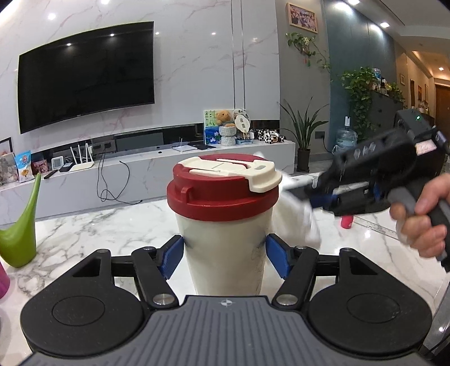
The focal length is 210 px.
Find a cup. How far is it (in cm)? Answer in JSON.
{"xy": [222, 198], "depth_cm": 11.0}
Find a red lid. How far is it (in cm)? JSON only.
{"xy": [197, 197], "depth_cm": 11.2}
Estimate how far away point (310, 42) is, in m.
1.732
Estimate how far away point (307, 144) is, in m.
1.892
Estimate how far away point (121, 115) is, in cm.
140.1
